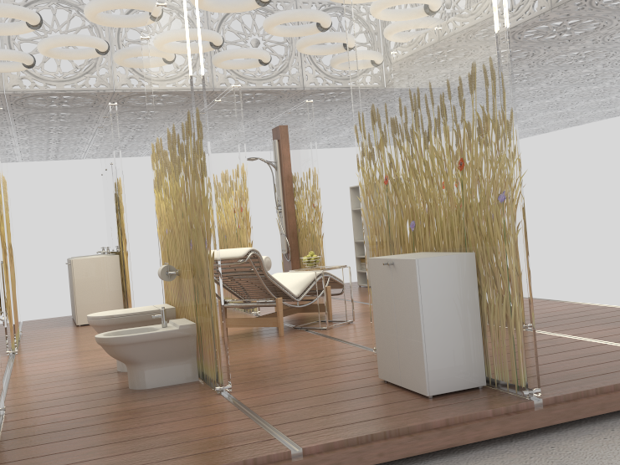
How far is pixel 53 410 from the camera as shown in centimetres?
441

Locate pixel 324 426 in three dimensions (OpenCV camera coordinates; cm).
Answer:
(7, 91, 350)

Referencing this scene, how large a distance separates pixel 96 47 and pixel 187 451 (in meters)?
5.63

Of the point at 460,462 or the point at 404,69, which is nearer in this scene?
the point at 460,462

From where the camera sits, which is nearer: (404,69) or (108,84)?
(404,69)

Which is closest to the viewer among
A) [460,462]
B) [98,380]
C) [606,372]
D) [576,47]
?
[460,462]

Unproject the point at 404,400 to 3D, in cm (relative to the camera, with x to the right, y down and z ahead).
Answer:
(49, 87, 385)

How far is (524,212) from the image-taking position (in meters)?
3.63

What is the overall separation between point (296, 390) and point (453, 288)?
3.69 ft

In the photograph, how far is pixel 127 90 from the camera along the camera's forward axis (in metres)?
9.23

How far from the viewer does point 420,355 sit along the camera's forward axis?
384 centimetres

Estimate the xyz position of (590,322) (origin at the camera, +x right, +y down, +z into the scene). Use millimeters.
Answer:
(2206, 708, 5771)

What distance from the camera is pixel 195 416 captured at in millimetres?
3933

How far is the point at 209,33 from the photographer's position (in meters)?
7.83

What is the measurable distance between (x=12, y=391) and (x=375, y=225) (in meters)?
2.71

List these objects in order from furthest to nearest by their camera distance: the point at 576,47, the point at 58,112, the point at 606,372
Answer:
1. the point at 58,112
2. the point at 576,47
3. the point at 606,372

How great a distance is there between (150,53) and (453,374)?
341 cm

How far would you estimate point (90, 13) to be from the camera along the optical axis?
6681 mm

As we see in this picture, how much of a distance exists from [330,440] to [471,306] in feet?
3.71

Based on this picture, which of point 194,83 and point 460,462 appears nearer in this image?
point 460,462

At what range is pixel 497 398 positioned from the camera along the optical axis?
370 centimetres

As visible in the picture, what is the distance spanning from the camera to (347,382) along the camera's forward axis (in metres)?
4.40

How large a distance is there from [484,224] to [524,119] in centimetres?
1225
